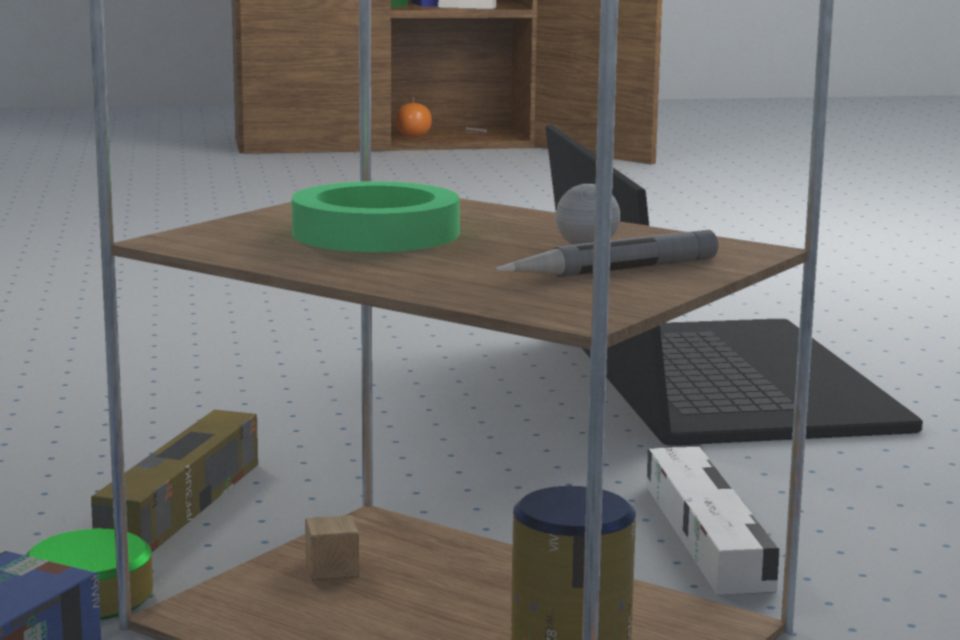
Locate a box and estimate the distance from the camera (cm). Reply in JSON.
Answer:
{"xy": [183, 476], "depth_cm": 127.6}

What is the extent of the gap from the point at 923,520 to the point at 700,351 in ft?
1.432

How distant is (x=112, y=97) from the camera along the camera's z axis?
343.0 centimetres

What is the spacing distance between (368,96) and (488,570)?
13.84 inches

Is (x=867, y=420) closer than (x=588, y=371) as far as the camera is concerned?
Yes

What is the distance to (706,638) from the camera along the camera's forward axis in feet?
3.592

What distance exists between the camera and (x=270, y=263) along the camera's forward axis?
1003mm

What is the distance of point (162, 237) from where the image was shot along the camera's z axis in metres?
1.068

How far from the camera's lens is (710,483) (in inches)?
50.89

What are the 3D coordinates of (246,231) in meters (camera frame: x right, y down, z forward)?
(-0.150, -0.057, 1.088)

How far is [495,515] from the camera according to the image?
1314 mm

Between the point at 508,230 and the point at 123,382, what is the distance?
0.658 meters

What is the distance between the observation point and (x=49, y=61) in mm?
3390

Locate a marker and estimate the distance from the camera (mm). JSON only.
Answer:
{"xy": [621, 254], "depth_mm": 987}

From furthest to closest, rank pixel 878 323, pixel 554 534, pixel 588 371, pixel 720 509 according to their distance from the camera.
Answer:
pixel 878 323, pixel 588 371, pixel 720 509, pixel 554 534

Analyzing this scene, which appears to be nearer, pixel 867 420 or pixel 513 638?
pixel 513 638

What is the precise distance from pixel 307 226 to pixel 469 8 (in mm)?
1957

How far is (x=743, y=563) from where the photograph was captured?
1171 millimetres

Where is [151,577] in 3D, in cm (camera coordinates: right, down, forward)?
(-22.4, 17.6, 115.7)
